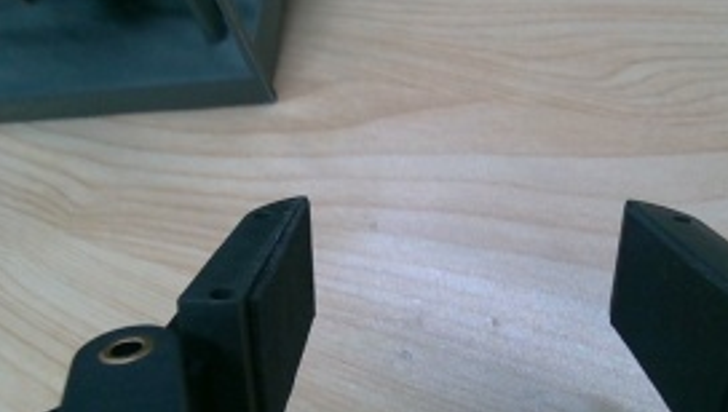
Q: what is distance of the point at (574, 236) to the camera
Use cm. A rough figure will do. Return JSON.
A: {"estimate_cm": 15}
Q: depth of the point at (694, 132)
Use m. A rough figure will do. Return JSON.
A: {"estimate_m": 0.15}
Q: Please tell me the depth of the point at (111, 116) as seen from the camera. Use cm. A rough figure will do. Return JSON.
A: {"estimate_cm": 23}
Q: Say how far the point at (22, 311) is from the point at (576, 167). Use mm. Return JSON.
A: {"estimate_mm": 170}
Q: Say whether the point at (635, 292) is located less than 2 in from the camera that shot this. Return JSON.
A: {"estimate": false}
